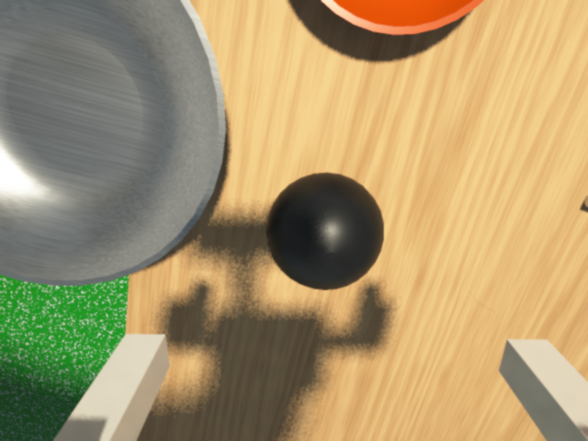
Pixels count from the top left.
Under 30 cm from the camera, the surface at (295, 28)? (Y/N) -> Y
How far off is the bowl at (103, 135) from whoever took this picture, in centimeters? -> 19.4 cm
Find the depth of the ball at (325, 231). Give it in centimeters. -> 15.6 cm
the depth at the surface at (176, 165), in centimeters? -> 19.0 cm
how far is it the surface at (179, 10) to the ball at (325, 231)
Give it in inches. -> 4.3 in
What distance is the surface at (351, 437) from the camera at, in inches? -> 10.7 in
